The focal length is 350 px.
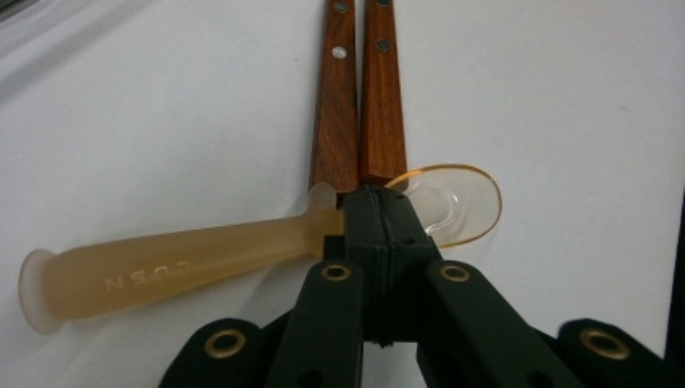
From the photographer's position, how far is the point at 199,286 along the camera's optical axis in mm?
104

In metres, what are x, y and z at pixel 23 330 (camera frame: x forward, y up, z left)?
(0.093, -0.037, 0.086)

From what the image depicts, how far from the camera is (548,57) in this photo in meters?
0.169

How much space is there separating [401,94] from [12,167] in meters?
0.134

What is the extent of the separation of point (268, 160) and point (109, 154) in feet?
0.175

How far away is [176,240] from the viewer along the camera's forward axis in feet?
0.337

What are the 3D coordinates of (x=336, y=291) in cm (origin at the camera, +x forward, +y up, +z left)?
(6.4, -1.8, 0.1)

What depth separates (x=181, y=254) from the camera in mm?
99

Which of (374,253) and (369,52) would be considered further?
(369,52)

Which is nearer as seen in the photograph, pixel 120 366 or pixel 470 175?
pixel 120 366

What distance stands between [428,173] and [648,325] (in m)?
0.090

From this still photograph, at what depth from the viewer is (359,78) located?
138 mm

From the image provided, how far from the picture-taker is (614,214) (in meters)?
0.135

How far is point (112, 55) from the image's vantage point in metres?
0.135

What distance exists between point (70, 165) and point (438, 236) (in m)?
0.121

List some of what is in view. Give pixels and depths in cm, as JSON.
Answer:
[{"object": "spoon", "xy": [201, 262], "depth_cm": 10.0}]

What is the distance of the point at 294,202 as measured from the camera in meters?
0.119
